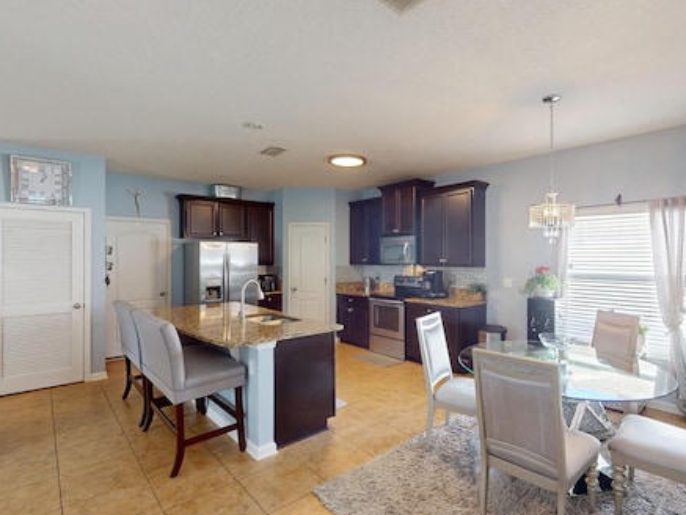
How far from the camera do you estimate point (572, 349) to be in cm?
274

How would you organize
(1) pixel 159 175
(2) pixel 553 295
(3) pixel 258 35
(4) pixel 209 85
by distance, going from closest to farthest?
(3) pixel 258 35 → (4) pixel 209 85 → (2) pixel 553 295 → (1) pixel 159 175

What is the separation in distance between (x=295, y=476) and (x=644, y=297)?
345cm

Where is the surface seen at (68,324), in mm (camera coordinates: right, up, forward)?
(-2975, -730, 4394)

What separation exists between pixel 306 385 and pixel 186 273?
3.68 metres

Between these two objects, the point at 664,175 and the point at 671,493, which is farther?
the point at 664,175

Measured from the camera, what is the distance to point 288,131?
3.44 meters

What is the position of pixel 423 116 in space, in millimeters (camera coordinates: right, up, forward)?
(667, 1143, 2999)

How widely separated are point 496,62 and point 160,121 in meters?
2.69

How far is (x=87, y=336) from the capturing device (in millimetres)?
4468

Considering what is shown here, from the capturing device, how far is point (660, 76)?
219 centimetres

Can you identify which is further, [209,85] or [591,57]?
[209,85]

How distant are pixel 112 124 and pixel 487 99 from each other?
3.11 m

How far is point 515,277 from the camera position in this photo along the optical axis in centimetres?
430

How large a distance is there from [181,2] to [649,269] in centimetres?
412

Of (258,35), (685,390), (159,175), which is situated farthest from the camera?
(159,175)

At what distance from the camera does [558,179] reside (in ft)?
12.8

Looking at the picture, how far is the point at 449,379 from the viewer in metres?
2.98

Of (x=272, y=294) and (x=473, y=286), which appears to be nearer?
(x=473, y=286)

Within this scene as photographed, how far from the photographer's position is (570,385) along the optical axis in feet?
7.02

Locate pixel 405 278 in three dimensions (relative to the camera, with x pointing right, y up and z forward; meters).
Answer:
(0.94, -0.30, 5.35)

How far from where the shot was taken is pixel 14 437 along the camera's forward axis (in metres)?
3.19

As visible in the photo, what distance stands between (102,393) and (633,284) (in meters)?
5.44
